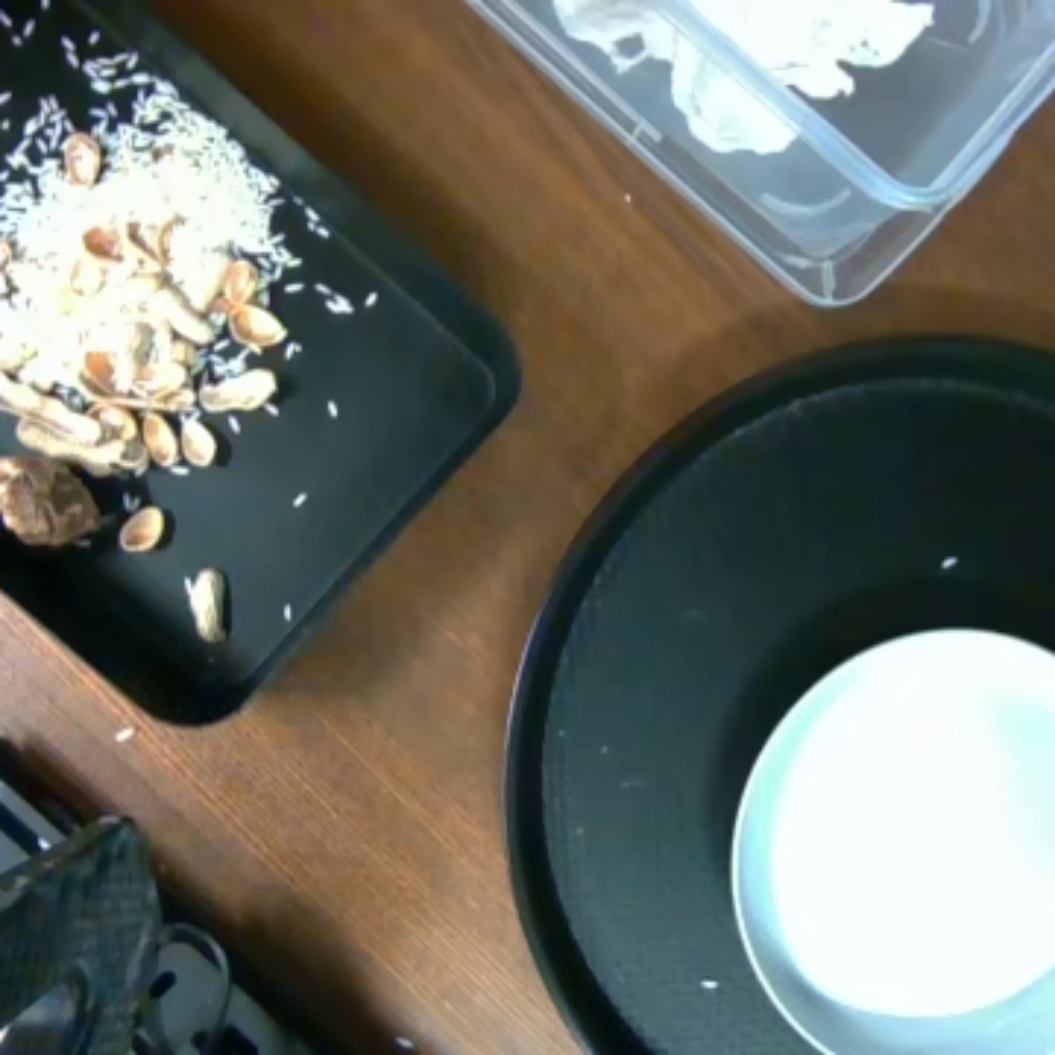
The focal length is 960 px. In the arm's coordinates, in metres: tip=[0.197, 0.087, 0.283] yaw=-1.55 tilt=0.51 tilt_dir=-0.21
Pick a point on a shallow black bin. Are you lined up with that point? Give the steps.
Shallow black bin: pixel (930, 482)
Going straight down, the gripper lands at: (526, 643)
Gap right in the image ≈ 0.171 m
Gap up in the image ≈ 0.068 m
Image right, in the arm's axes = (cos(yaw), sin(yaw)) = (cos(-1.55), sin(-1.55)) = (0.021, -1.000)
Image up, in the arm's axes = (-sin(yaw), cos(yaw)) = (1.000, 0.021)
Move = gap right × image right + gap up × image up = 0.171 × (0.021, -1.000) + 0.068 × (1.000, 0.021) = (0.072, -0.170) m
New position = tip + move = (0.197, 0.087) + (0.072, -0.170) = (0.269, -0.083) m
Length of the move = √(0.072² + (-0.170)²) = 0.185 m
Lined up (within 0.02 m)? 0.185 ≥ 0.02, so no
